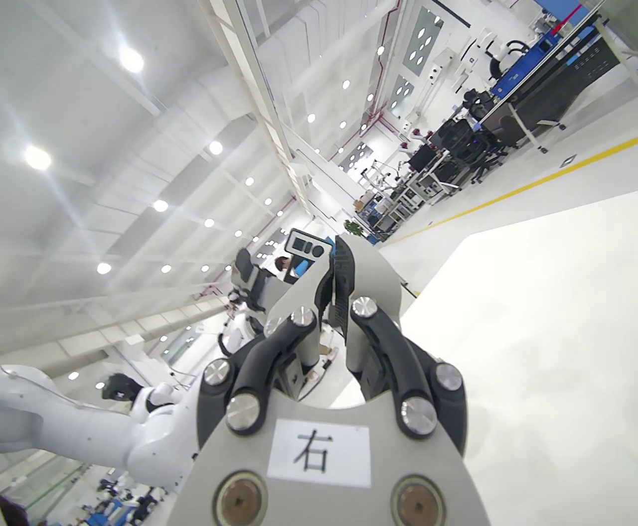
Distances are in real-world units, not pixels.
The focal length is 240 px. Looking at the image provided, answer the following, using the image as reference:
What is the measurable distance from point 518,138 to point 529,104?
93.5 centimetres

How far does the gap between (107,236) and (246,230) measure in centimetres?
305.8

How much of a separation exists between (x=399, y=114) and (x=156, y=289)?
7100 mm

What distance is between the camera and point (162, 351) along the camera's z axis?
5298mm

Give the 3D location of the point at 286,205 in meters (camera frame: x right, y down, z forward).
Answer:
(-1.046, -1.334, 6.537)

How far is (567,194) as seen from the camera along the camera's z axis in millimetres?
1591

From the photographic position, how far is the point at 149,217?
3391 mm

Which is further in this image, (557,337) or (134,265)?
(134,265)

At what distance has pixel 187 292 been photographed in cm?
545.2

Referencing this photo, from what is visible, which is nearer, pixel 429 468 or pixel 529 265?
pixel 429 468

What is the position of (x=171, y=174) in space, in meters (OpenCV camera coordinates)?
(-2.072, -1.076, 3.078)

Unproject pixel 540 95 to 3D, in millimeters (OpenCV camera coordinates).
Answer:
(2189, -1631, 2276)

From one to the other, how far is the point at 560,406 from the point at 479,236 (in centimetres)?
42.1

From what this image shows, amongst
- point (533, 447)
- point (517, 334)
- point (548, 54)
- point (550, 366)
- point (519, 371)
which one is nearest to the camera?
point (533, 447)

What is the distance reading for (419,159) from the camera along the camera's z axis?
4.639 m

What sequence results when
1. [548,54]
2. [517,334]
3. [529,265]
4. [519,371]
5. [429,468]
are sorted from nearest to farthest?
[429,468] → [519,371] → [517,334] → [529,265] → [548,54]

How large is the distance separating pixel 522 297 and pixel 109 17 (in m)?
3.223

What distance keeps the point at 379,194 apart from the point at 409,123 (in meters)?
1.989

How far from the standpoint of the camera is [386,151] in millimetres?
6253

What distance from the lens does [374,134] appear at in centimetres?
629.9

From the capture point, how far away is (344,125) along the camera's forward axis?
588.7cm

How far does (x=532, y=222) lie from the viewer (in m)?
0.404

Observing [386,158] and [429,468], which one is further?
[386,158]
